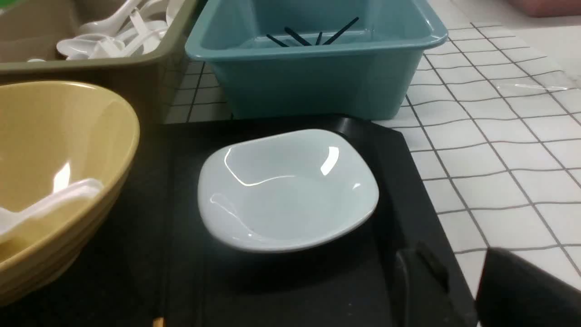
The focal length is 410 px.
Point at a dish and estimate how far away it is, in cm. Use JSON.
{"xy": [286, 190], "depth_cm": 33.2}
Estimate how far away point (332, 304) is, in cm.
25.4
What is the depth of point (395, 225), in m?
0.270
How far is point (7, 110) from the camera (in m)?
0.324
